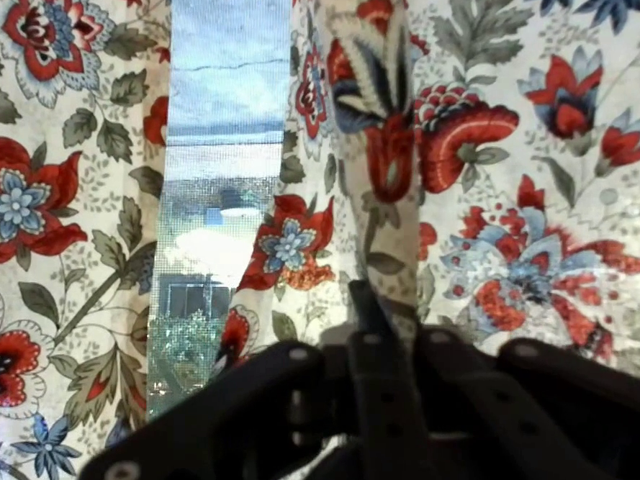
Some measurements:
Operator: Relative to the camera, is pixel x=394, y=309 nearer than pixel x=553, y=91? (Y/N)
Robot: Y
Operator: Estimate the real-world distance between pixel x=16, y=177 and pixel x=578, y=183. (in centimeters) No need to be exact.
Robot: approx. 18 centimeters
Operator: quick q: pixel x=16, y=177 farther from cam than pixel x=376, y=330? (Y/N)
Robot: Y
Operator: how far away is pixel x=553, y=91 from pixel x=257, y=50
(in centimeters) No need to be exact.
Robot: approx. 10 centimeters
